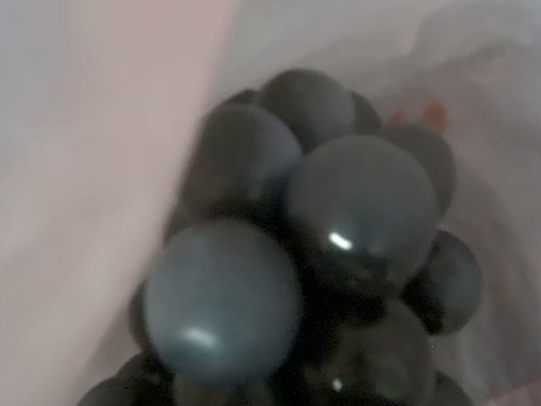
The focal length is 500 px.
the surface at <518, 173> range from camera	10.5 cm
measured depth of the surface at <532, 321>	10.2 cm
the surface at <462, 34> depth estimate	11.0 cm
the surface at <498, 34> observed depth	10.7 cm
range to the surface at <482, 329>	10.5 cm
